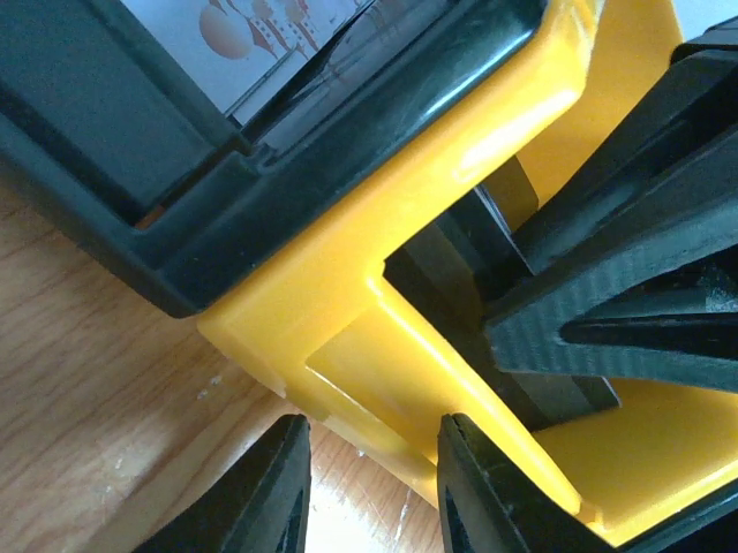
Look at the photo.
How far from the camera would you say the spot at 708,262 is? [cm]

10.7cm.

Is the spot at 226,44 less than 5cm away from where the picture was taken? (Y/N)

N.

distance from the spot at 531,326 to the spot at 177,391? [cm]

7.5cm.

